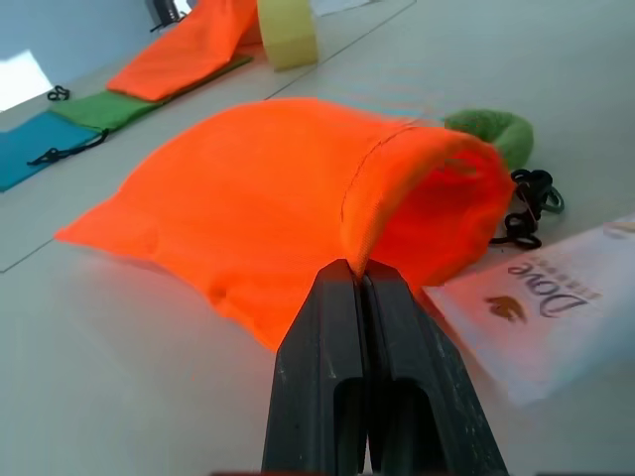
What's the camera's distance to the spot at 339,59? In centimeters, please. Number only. 38.0
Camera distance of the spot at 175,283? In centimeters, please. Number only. 18.7
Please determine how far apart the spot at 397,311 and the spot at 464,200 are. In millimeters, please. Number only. 99
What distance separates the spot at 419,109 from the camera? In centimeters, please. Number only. 25.8
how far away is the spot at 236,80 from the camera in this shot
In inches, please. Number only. 15.7
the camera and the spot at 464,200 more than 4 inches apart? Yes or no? yes
